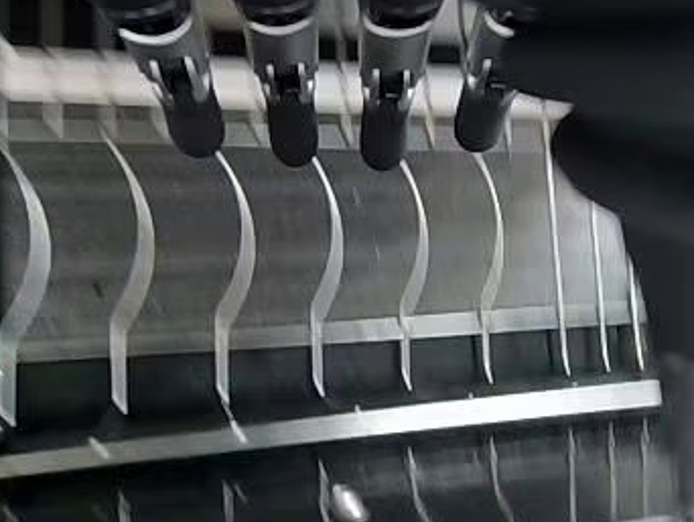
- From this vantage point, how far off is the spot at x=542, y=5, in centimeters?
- 6.3 centimetres
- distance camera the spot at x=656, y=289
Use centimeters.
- 6.9 centimetres
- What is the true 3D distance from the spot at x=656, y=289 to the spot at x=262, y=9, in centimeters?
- 8.9 centimetres
